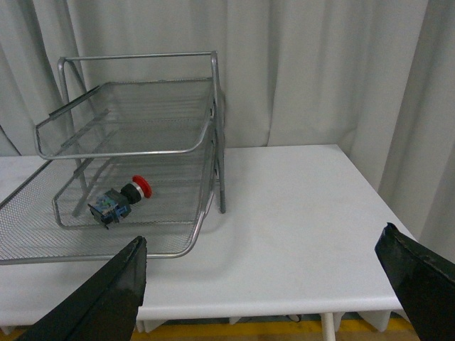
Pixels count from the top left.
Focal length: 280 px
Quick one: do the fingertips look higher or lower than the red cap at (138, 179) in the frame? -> Lower.
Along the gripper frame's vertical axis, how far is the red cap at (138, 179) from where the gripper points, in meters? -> Down: 0.136 m.
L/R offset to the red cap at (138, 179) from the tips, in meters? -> Left: 0.135 m.
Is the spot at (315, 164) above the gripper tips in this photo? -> Yes.
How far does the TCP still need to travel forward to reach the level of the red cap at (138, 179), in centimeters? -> 26.5 cm.
